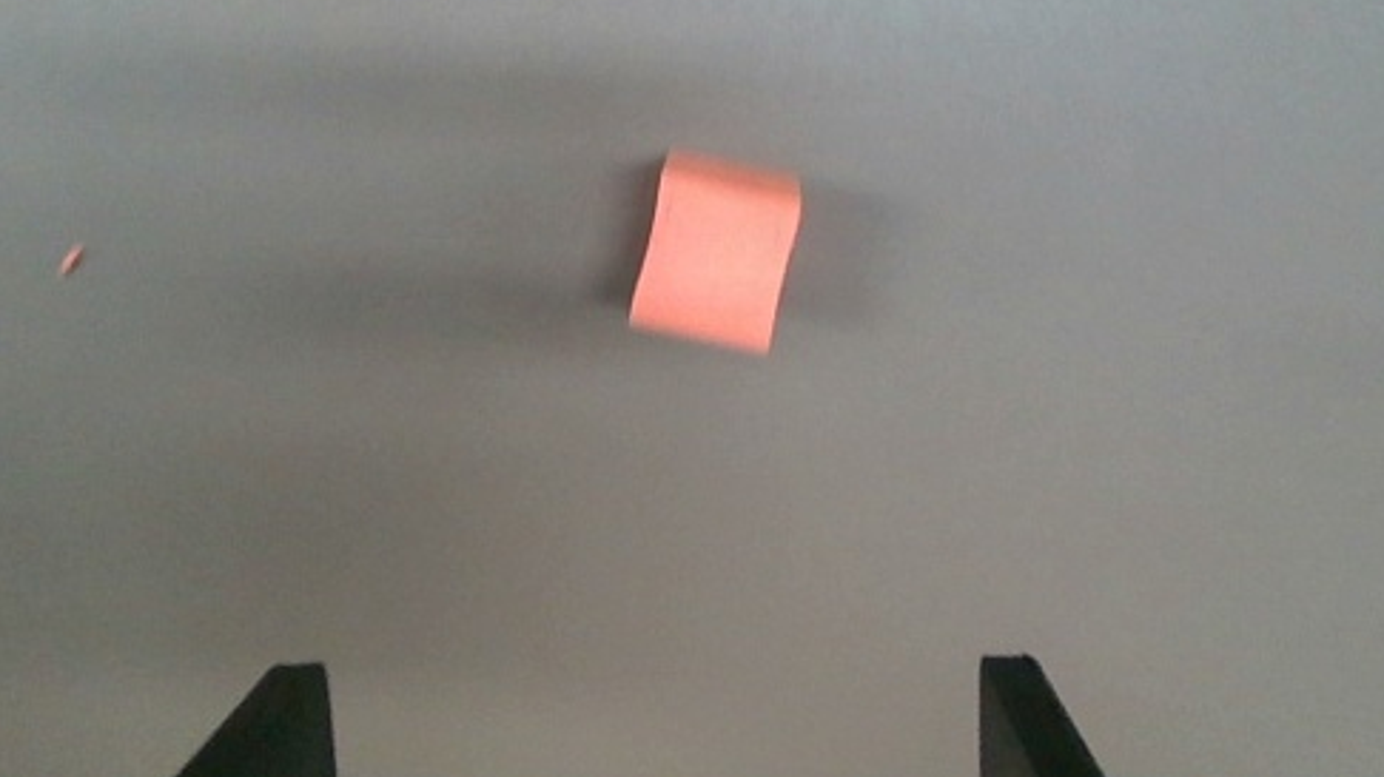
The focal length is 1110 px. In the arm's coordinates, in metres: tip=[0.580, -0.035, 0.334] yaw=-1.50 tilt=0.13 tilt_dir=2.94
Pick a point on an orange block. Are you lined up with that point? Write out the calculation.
Orange block: at (727, 217)
Where the gripper would land: (722, 249)
Gap right in the picture: about 0.003 m
Gap up in the picture: about 0.013 m
Picture right, in the arm's axes = (cos(yaw), sin(yaw)) = (cos(-1.50), sin(-1.50)) = (0.071, -0.997)
Picture up, in the arm's axes = (-sin(yaw), cos(yaw)) = (0.997, 0.071)
Move = gap right * picture right + gap up * picture up = 0.003 * (0.071, -0.997) + 0.013 * (0.997, 0.071) = (0.013, -0.002) m
New position = tip + move = (0.580, -0.035) + (0.013, -0.002) = (0.593, -0.037) m
Distance to move = sqrt(0.013^2 + (-0.002)^2) = 0.013 m
Lined up (within 0.02 m)? 0.013 < 0.02, so yes
